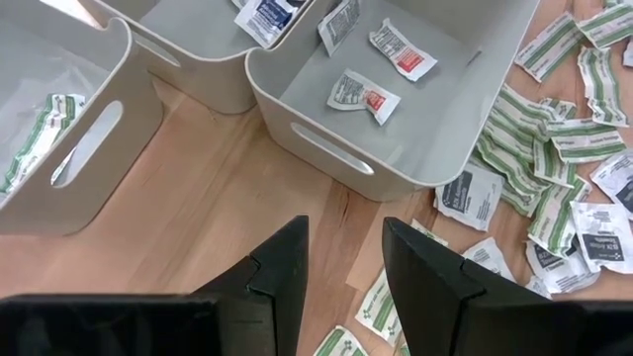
If the picture were rotated 270 degrees clockwise, would the green strip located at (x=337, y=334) appear above or below the green-striped strip packet located at (x=539, y=58)?
Answer: below
Reading the image line by line, starting at the top like a page of text, which of the green strip or the narrow green-white packet located at (x=586, y=139) comes later?
Answer: the green strip
Keeping the narrow green-white packet located at (x=586, y=139) visible while masking the green strip, from which side of the image should a card slide in: right or left?
Answer: left
Which way, right or left, is the wrong direction to pan the camera to centre the narrow green-white packet located at (x=586, y=139)?
Answer: left
If you stood beside the camera facing the same way as the lens, which side is the bin located at (x=64, y=57) on, right or left?
Answer: left
With a dark bar growing down from the image's top, would the green strip stay uncovered longer than the narrow green-white packet located at (x=586, y=139)?
Answer: yes
